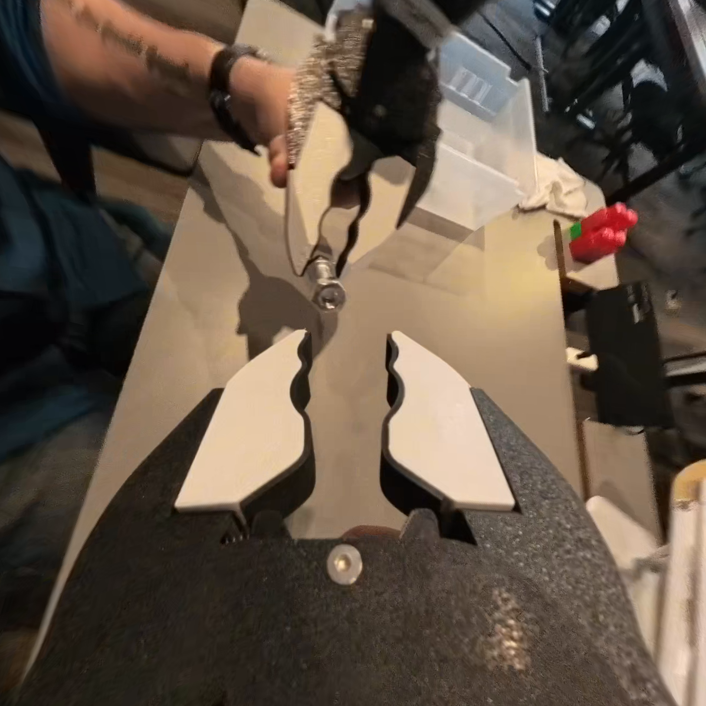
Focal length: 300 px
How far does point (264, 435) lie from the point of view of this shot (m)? It's about 0.078m away.
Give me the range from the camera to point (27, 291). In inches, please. Estimated at 11.1in.
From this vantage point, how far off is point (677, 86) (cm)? Roughly 153.4cm from the viewpoint.
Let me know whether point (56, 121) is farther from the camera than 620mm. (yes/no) no
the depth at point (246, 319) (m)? Point (246, 319) sits about 0.307m away.
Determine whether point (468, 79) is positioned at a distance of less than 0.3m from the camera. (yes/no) no
